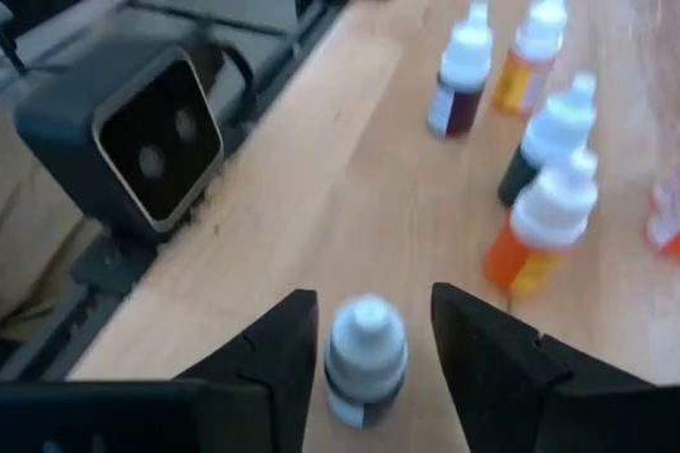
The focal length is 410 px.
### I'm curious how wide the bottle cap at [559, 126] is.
1.5 cm.

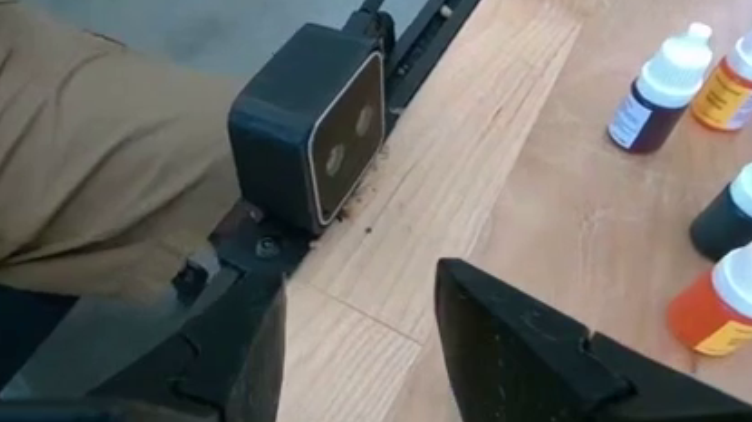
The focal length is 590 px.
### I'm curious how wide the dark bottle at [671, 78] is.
1.7 cm.

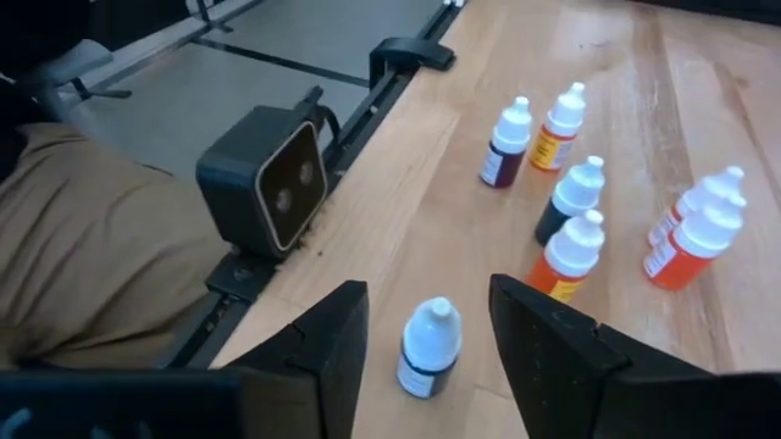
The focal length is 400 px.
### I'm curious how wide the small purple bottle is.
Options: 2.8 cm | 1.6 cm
1.6 cm

